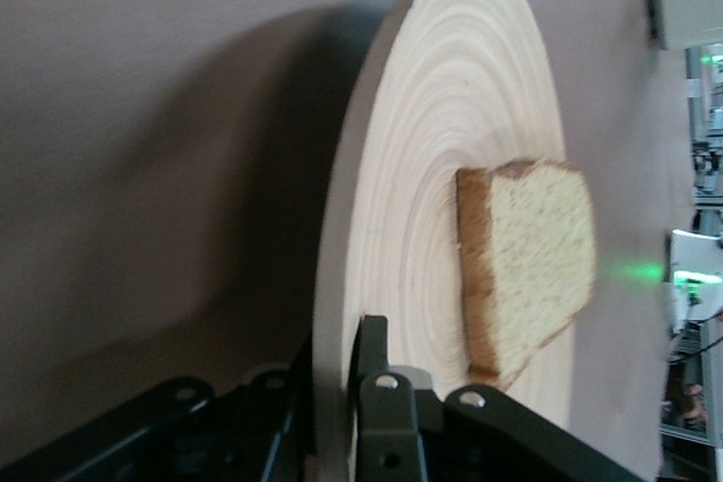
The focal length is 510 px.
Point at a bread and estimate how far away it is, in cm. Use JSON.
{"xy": [526, 225], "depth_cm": 27.1}
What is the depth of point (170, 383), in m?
0.115
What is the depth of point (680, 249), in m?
1.069
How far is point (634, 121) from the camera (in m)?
0.811
